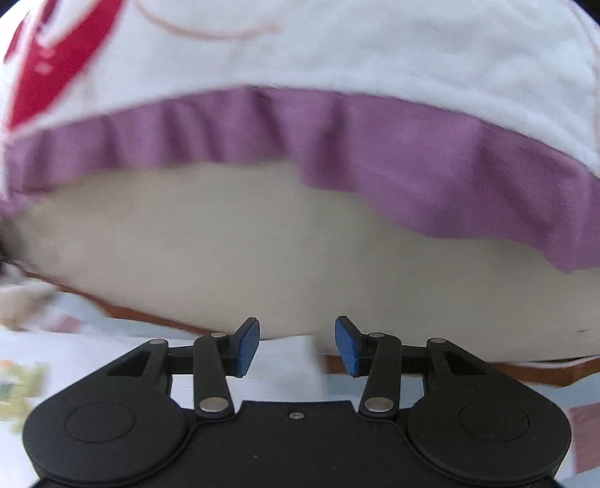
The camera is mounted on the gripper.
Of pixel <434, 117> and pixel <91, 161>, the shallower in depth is pixel <434, 117>.
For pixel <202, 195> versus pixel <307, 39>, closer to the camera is pixel <307, 39>.
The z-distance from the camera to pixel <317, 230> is 16.3 centimeters.
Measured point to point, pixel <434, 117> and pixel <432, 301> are 11.9 centimeters apart.
